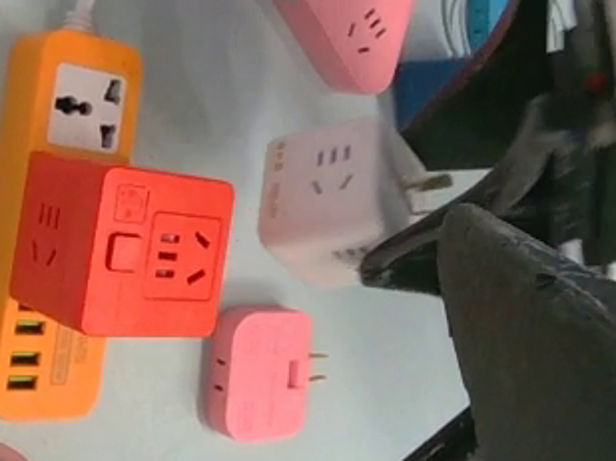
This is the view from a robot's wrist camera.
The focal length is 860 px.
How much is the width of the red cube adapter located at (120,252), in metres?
0.078 m.

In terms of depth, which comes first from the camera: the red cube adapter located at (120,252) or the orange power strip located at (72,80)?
The red cube adapter.

